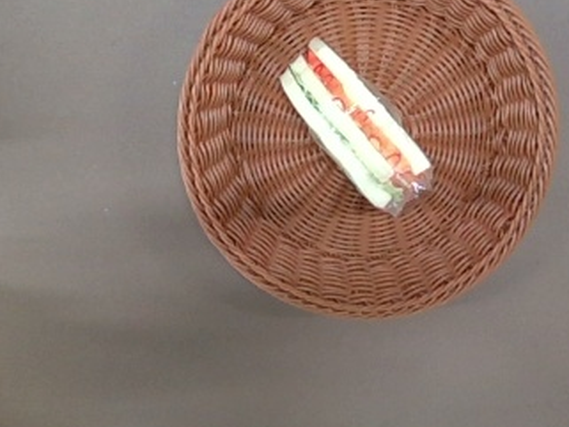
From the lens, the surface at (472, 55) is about 0.547 meters away.
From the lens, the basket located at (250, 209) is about 0.584 meters away.
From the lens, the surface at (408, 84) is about 0.547 meters away.
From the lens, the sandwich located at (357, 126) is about 0.485 meters away.
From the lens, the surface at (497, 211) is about 0.554 meters away.
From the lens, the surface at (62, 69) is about 0.583 meters away.
